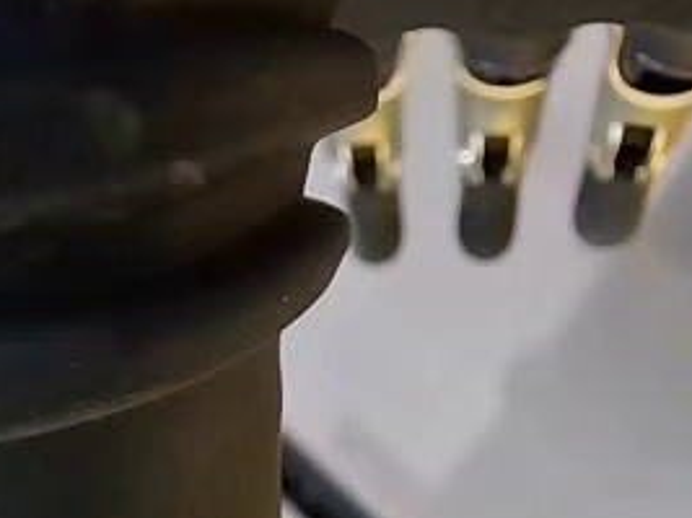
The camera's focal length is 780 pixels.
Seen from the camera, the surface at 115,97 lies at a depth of 52 mm.
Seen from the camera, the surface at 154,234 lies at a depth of 58 mm.
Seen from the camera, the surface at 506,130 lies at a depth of 164 mm.
